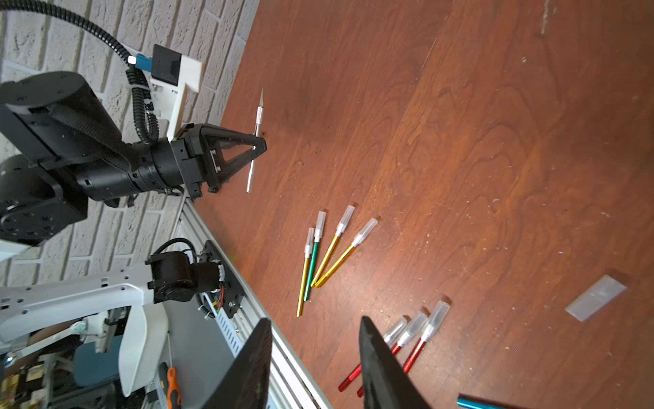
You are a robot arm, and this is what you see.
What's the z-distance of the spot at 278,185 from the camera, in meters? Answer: 0.467
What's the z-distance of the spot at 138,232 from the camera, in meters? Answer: 0.705
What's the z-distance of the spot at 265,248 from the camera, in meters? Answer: 0.471
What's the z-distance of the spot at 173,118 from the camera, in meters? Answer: 0.259
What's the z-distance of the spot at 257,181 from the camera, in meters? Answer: 0.513
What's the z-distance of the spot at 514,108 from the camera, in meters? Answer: 0.238
